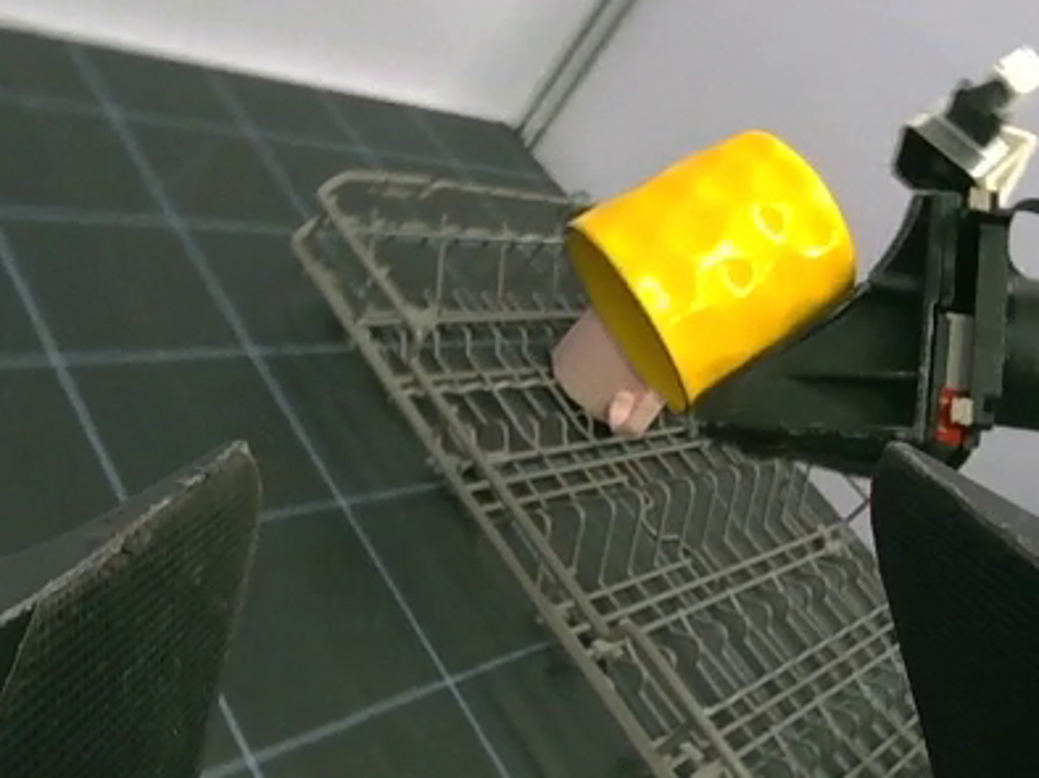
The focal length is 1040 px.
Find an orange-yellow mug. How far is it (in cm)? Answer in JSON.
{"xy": [705, 265], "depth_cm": 36.8}
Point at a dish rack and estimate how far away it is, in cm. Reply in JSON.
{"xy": [694, 570], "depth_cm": 65.4}
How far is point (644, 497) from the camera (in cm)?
68.1
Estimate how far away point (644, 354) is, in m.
0.408
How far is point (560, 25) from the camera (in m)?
1.021
